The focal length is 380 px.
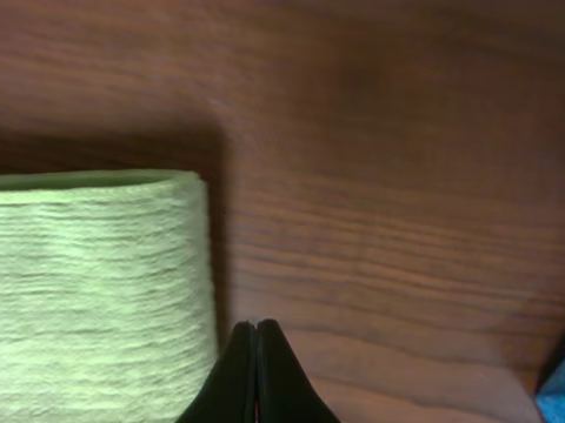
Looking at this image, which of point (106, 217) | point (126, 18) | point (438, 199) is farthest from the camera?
point (438, 199)

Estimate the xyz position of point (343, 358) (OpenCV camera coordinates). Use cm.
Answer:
(3.0, 7.4, 19.4)

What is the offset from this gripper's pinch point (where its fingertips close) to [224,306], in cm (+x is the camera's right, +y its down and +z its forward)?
(-2.0, 1.2, 8.9)

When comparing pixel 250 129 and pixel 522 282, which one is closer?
pixel 250 129

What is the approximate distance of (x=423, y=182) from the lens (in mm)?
186

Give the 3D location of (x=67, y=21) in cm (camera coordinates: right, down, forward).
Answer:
(-9.5, -8.4, 16.0)

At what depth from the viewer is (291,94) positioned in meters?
0.17

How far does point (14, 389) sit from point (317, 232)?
0.527 ft

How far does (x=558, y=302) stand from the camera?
201 millimetres

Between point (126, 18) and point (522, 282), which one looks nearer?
point (126, 18)

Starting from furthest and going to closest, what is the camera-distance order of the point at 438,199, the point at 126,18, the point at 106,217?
1. the point at 438,199
2. the point at 126,18
3. the point at 106,217

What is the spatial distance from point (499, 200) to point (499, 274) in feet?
0.12

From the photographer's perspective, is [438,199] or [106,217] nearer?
[106,217]

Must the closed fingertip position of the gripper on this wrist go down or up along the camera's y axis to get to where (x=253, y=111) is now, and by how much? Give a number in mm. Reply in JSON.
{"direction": "up", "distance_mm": 80}

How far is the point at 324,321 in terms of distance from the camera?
0.19 metres

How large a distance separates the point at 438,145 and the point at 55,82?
178 mm

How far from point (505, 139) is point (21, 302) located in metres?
0.23

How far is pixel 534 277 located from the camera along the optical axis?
198mm

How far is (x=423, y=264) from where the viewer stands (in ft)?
0.63

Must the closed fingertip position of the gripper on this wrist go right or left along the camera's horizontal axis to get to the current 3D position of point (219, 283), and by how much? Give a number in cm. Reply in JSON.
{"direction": "left", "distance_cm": 2.2}

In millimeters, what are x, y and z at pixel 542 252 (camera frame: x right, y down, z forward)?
(126, 20, 196)

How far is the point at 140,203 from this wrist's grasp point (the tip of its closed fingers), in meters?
0.08

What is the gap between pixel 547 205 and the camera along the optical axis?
19.3cm

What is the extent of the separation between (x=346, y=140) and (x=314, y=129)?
0.02m

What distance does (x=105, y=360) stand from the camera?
0.16 meters

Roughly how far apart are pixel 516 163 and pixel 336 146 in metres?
0.09

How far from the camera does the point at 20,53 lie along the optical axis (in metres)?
0.16
